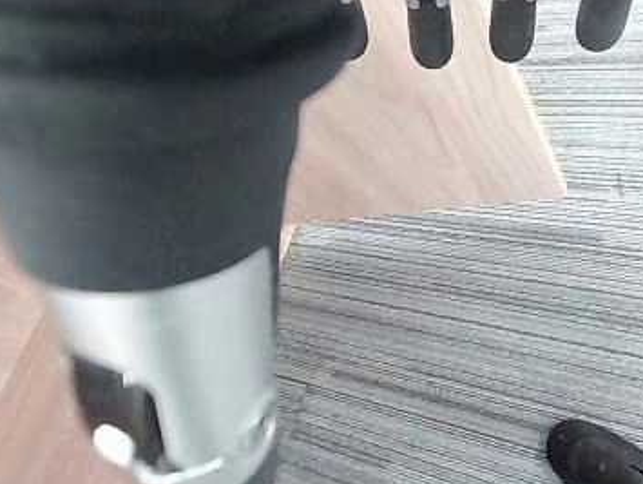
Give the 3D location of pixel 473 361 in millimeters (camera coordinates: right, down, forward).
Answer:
(172, 135, 635)

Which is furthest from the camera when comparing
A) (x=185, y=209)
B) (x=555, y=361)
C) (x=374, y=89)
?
(x=555, y=361)

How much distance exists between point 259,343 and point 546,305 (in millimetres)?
604

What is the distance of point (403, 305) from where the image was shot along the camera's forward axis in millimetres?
704

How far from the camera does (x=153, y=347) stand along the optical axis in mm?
72

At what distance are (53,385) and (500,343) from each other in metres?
0.481

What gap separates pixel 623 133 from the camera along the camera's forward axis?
659 mm

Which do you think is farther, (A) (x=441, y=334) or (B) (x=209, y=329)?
(A) (x=441, y=334)

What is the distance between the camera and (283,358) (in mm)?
757

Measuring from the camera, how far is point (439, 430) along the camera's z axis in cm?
62.1

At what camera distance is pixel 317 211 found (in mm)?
748

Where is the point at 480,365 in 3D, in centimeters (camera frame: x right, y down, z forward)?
(17.8, 13.8, 62.9)

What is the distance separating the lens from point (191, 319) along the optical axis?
0.071 metres

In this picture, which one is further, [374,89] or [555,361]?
[555,361]

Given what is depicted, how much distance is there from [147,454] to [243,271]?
0.097 feet

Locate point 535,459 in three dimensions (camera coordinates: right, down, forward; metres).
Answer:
(0.215, 0.218, 0.564)

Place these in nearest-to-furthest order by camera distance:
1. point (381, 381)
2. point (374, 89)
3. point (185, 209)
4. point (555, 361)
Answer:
1. point (185, 209)
2. point (374, 89)
3. point (555, 361)
4. point (381, 381)

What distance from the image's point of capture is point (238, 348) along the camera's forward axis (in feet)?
0.251

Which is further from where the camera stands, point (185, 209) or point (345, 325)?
point (345, 325)

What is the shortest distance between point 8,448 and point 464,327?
0.484m

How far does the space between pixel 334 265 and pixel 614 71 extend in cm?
45.0

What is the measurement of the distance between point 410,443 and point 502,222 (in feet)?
0.921

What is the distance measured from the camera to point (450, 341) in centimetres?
65.7
